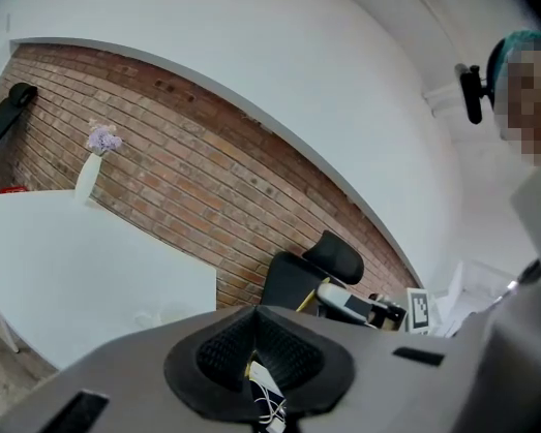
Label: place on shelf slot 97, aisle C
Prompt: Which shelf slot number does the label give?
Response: The label gives shelf slot 97.

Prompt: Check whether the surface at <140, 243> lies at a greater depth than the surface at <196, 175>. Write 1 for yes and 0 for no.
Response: 0

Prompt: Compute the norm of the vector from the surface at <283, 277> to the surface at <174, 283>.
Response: 47 centimetres

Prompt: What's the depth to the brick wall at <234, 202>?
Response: 70 centimetres

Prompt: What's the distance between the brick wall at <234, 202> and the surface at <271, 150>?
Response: 30 centimetres

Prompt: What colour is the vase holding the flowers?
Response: The vase is white.

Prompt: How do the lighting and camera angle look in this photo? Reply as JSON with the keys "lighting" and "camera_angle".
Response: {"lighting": "bright", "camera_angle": "tilted"}

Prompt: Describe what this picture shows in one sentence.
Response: A tilted wide-angle view from a gripper shows a room with a brick wall, a white table with a vase of flowers, a black chair and a person partly visible at the right edge.

